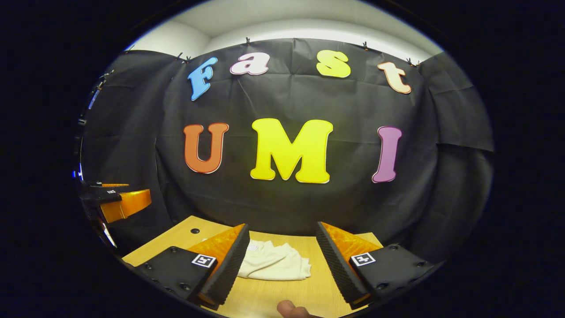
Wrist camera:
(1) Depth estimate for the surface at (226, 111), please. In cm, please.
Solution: 65.1
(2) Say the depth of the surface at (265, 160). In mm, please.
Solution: 644
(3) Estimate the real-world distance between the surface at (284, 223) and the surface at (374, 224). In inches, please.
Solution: 21.4
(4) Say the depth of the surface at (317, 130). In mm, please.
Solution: 596
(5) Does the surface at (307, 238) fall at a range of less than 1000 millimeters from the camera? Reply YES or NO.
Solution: YES
